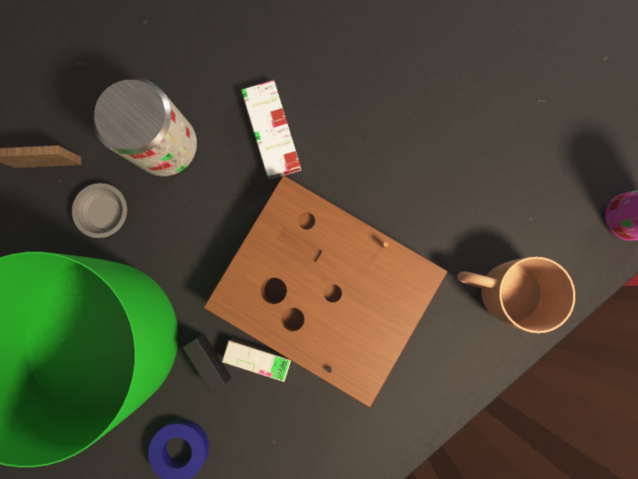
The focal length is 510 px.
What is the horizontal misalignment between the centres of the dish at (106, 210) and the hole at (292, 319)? ~9.6 in
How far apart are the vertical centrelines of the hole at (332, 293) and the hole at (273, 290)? ~2.4 in
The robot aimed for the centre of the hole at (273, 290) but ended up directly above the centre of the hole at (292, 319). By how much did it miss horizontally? ~1.4 in
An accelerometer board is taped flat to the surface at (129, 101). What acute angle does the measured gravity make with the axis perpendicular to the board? ~0 deg
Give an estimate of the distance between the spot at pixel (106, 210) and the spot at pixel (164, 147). ~5.2 in
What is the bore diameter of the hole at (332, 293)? ~0.7 in
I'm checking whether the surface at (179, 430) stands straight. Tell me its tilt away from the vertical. ~90 deg
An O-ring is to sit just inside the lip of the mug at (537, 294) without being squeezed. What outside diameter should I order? ~2.8 in
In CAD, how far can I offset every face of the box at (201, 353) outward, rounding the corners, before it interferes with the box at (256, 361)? ~0.2 in
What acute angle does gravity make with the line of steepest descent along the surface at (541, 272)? ~5 deg
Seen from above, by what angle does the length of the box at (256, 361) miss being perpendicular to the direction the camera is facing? ~17 deg
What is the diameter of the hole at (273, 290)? ~1.1 in
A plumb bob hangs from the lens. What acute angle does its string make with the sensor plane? ~86 deg
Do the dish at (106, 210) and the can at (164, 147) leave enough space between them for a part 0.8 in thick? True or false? True
